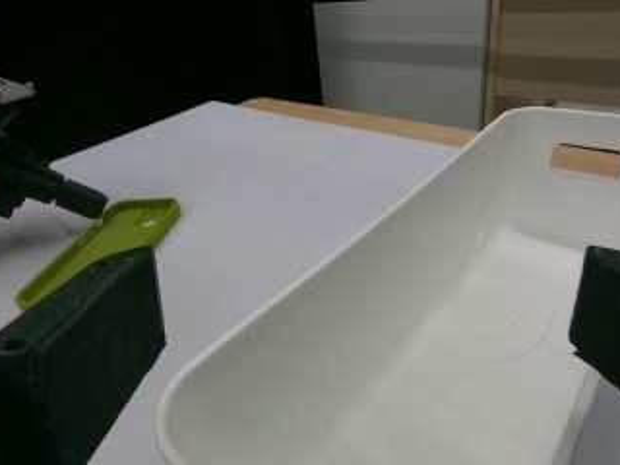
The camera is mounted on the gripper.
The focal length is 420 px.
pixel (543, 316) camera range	24.0 cm
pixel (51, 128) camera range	102.8 cm
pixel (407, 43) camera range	153.2 cm
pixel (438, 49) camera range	146.5 cm
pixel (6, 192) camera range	37.2 cm
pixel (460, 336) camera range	23.8 cm
